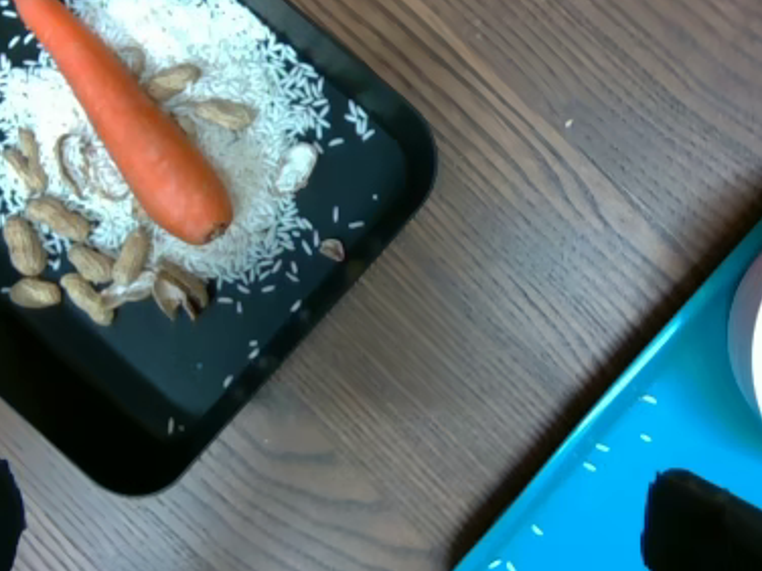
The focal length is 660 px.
(1) From the tips of the fingers, how far forward along the approach axis is the carrot seen at [177, 187], in m?
Solution: 0.154 m
(2) Lateral offset direction of the carrot seen at [177, 187] relative to the TCP: left or right?
Solution: left
